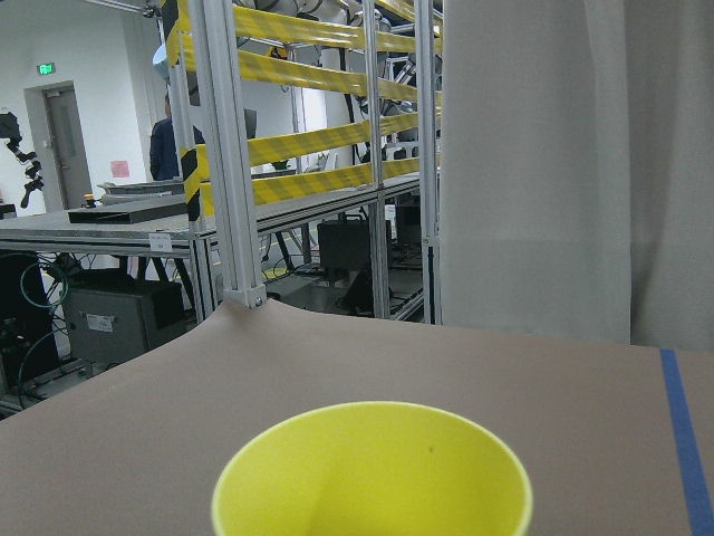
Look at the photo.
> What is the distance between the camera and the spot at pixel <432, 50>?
1062 mm
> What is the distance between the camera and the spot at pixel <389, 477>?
172 mm
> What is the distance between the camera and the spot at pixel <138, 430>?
352 mm
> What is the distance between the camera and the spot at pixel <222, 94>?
502 mm
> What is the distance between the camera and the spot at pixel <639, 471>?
271 mm
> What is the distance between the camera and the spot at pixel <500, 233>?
1013 mm
